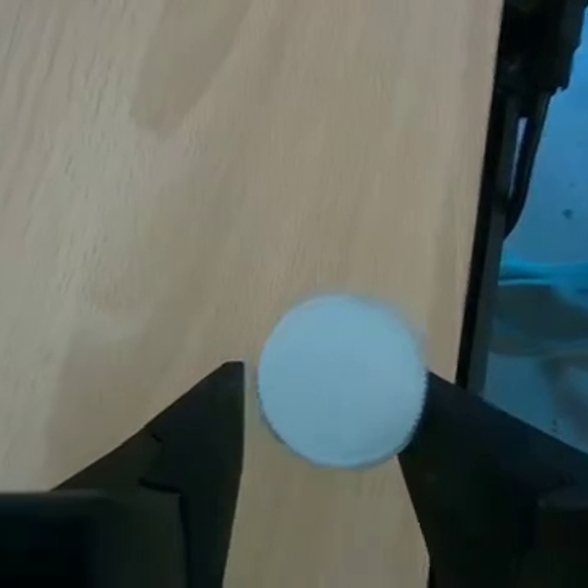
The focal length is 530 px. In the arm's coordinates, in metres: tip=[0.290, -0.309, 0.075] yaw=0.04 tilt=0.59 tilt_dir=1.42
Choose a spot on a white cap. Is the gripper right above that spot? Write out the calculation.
White cap: pixel (340, 379)
Spot straight below the gripper: (316, 391)
Error right in the image ≈ -0.001 m
Error up in the image ≈ 0.000 m
Image right, in the arm's axes = (cos(yaw), sin(yaw)) = (cos(0.04), sin(0.04)) = (0.999, 0.040)
Image up, in the arm's axes = (-sin(yaw), cos(yaw)) = (-0.040, 0.999)
Move = error right × image right + error up × image up = -0.001 × (0.999, 0.040) + 0.000 × (-0.040, 0.999) = (-0.001, 0.000) m
Goal = tip + move = (0.290, -0.309) + (-0.001, 0.000) = (0.289, -0.309) m
Distance to move = √((-0.001)² + 0.000²) = 0.001 m
Lined up (within 0.02 m)? 0.001 < 0.02, so yes
